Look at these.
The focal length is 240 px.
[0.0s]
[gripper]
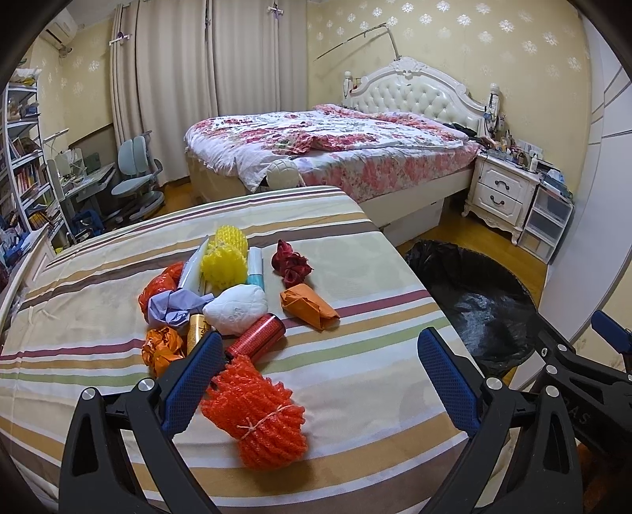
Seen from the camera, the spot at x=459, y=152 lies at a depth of 1.22 meters.
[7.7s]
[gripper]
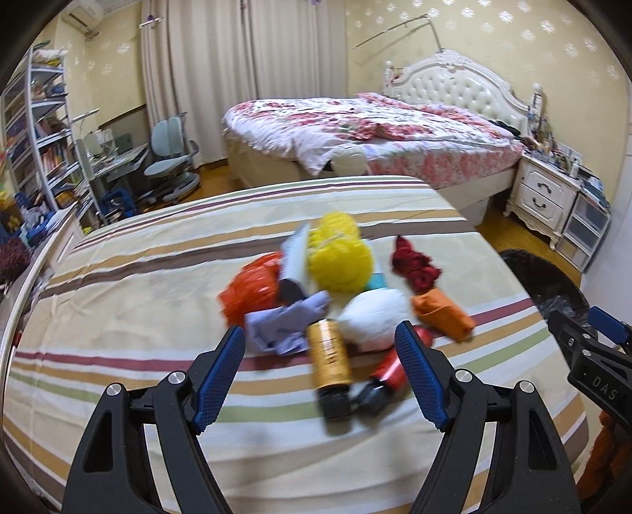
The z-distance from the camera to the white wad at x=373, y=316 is 0.15 meters.
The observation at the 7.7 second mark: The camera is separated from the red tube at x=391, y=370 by 0.14 meters.
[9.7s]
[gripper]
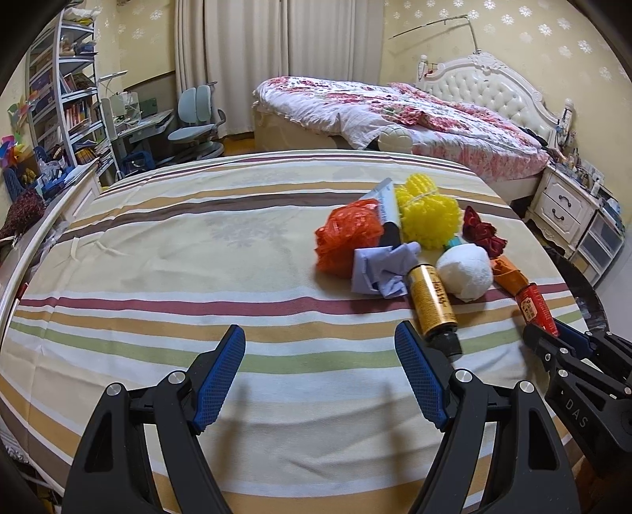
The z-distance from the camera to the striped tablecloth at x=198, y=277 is 0.18 meters.
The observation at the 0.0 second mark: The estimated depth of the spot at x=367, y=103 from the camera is 2.28 meters.
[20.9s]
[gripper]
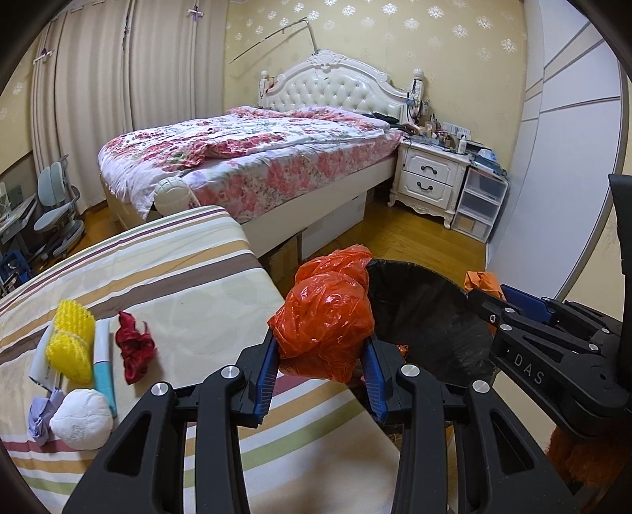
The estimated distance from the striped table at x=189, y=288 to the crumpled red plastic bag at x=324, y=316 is 0.18 meters.
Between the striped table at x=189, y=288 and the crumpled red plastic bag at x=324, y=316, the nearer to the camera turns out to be the crumpled red plastic bag.
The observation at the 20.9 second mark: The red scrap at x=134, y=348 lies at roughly 0.14 meters from the camera.
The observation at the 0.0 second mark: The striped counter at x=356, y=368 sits 0.18 meters from the camera.
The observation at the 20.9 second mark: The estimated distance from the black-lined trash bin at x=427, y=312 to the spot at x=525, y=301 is 0.25 meters.
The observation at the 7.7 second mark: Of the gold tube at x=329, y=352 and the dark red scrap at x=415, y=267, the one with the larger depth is the dark red scrap.
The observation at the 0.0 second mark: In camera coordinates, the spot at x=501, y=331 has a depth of 0.34 meters.
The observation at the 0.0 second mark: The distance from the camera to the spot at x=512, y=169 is 1.18 meters.
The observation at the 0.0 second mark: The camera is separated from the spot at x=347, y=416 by 0.15 meters.
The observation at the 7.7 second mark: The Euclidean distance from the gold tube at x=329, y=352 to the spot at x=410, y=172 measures 0.76 meters.
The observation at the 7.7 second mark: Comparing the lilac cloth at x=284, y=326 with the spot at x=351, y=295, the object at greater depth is the spot at x=351, y=295.
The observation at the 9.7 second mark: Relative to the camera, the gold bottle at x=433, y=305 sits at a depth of 0.14 meters.
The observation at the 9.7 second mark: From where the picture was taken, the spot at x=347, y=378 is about 0.13 meters away.
